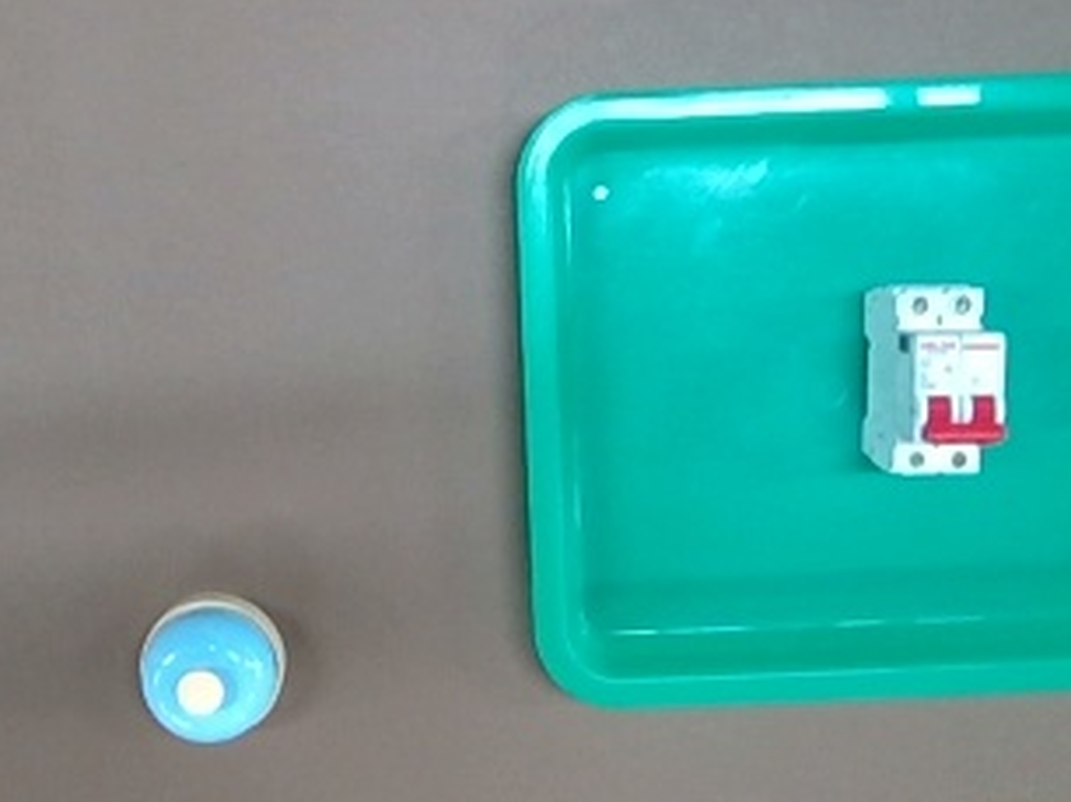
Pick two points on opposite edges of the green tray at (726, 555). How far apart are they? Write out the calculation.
Actual size ~ 26.0 cm
Edges: (908, 81), (936, 690)
Size in the image = sqrt((936 - 908)**2 + (690 - 81)**2) = 610 px
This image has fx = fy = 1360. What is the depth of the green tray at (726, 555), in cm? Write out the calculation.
Depth = focal length * actual size / size in the image = 1360 * 26.0 / 610 = 58.0 cm
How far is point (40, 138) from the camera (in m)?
0.596
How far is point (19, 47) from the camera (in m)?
0.592
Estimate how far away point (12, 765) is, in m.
0.625
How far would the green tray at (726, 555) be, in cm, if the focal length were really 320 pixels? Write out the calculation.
Depth = focal length * actual size / size in the image = 320 * 26.0 / 610 = 13.6 cm
